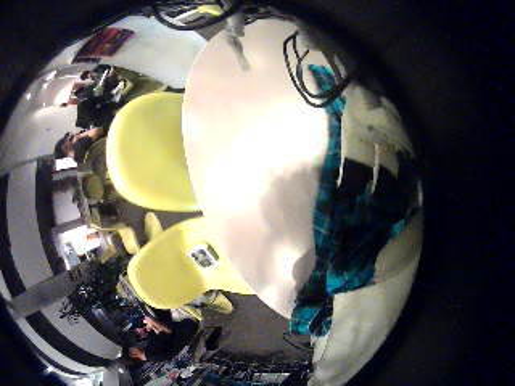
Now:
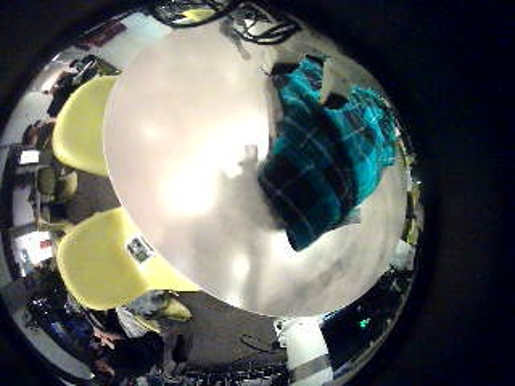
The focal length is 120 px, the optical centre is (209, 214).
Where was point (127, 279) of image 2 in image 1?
[191, 281]
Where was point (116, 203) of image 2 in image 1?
hidden
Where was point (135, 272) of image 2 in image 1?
[198, 276]
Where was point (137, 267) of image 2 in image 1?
[200, 272]
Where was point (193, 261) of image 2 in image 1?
[283, 304]
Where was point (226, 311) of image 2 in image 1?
[266, 308]
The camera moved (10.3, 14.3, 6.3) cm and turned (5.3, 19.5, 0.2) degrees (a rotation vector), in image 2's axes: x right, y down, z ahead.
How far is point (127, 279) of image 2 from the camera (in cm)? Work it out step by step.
In image 1: (191, 281)
Lens distortion: too large to triangulate
Estimated depth ≈ 51.7 cm
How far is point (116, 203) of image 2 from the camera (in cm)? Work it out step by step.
In image 1: hidden, so can't triangulate
Estimated depth ≈ 114.7 cm
